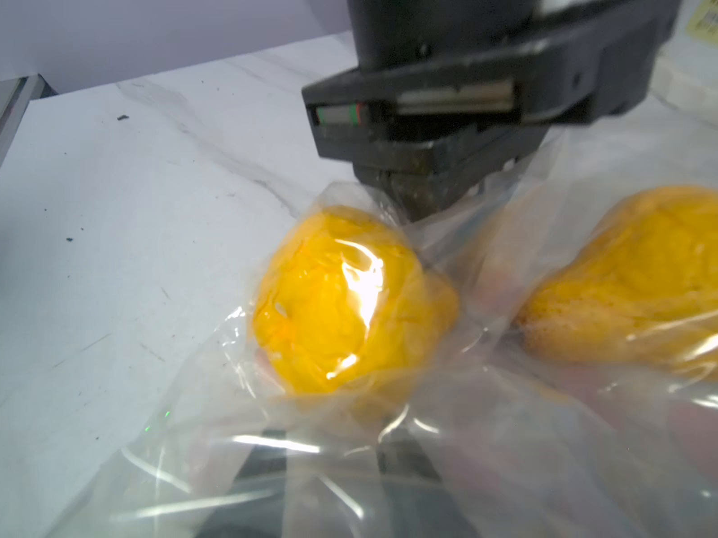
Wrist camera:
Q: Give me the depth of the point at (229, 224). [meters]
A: 0.188 meters
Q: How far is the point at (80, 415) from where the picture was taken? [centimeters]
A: 12.3 centimeters
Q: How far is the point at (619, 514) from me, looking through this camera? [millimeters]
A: 114 millimeters
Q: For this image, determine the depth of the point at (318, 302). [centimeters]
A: 9.5 centimeters
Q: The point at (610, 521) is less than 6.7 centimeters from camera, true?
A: no
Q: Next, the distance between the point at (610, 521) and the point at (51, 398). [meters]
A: 0.227 meters
